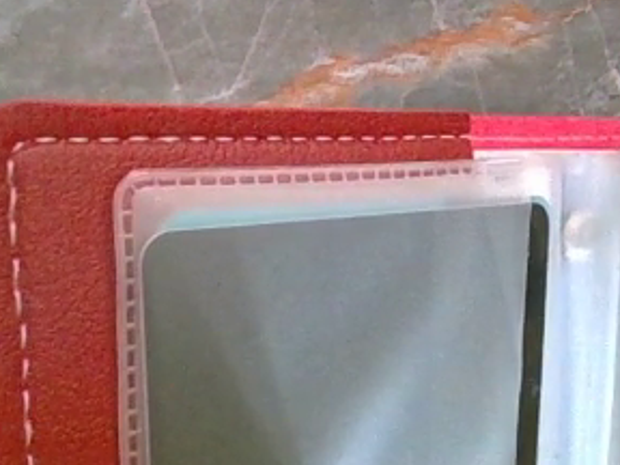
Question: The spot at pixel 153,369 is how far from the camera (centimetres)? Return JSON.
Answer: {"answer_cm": 8.6}

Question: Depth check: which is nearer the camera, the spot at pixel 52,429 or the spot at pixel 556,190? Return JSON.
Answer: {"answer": "spot at pixel 52,429"}

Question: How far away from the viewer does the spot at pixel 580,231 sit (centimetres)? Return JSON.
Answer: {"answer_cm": 11.8}

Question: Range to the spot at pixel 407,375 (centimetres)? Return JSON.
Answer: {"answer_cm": 10.3}

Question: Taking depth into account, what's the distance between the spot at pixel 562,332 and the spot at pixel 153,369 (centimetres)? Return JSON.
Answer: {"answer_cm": 6.0}

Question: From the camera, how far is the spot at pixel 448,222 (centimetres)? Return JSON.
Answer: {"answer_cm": 10.5}

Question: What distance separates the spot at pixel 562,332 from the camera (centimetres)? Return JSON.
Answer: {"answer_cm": 11.7}

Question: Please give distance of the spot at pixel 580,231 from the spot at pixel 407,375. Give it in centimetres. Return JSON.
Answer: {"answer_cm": 3.5}

